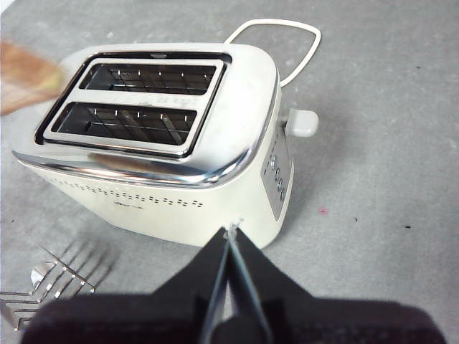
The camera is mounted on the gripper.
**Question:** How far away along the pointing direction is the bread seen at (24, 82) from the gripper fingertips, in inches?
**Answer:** 3.6 inches from the fingertips.

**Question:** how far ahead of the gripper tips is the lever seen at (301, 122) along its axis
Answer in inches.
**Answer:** Roughly 7.4 inches.

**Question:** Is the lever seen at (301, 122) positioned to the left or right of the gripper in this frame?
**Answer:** Right for the lever seen at (301, 122).

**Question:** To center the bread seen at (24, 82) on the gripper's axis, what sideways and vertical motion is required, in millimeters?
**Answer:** You'd move 130 millimeters left and 51 millimeters up.

